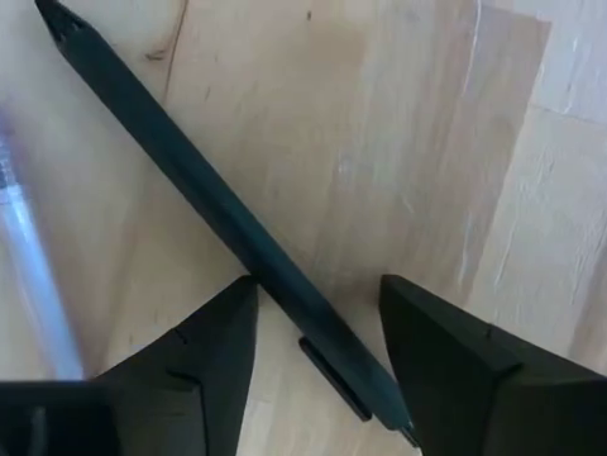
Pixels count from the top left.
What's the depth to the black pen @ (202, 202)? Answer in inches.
4.0 inches
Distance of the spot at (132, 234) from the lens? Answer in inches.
4.2 inches
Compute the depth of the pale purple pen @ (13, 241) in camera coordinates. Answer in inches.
4.1 inches
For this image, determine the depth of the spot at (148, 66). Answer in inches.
3.9 inches
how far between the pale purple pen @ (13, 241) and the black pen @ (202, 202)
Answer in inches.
2.1 inches
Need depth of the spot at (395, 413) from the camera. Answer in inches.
4.4 inches
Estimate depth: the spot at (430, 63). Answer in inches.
4.0 inches
